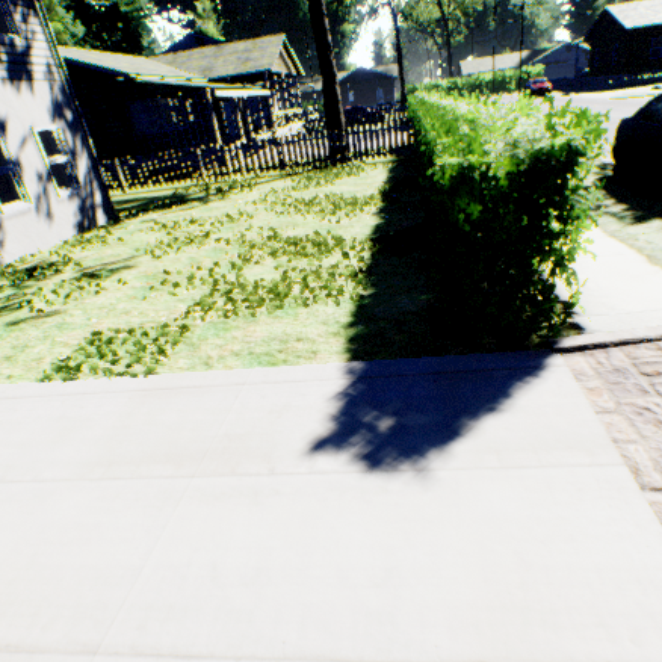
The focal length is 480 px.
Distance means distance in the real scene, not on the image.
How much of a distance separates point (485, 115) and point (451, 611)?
522cm

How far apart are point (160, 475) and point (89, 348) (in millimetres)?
3087

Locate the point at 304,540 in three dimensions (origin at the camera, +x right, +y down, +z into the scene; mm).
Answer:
(-149, 1206, 2666)

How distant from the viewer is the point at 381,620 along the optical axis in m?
2.15

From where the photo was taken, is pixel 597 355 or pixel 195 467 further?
pixel 597 355

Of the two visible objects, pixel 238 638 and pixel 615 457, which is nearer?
pixel 238 638

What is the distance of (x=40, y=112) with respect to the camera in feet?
41.3

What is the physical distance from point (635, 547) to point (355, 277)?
16.7ft

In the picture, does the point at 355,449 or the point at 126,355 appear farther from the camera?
the point at 126,355

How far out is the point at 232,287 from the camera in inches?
285

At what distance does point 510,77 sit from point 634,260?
82194 mm

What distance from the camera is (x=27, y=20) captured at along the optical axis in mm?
12599

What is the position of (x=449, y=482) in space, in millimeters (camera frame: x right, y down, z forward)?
(744, 957, 2913)

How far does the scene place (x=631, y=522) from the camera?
8.01 ft

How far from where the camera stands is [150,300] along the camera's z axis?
7307 mm

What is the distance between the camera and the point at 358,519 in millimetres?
2752

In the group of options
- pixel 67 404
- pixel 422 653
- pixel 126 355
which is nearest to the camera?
pixel 422 653

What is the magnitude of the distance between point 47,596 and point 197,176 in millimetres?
20113

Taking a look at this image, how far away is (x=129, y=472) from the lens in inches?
138

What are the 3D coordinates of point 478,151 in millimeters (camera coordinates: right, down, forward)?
(1126, -1337, 3794)

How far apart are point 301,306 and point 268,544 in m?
3.82

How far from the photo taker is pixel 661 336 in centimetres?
406

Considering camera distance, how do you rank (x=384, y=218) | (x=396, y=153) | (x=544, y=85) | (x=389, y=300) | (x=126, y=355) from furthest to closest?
(x=544, y=85) → (x=396, y=153) → (x=384, y=218) → (x=389, y=300) → (x=126, y=355)
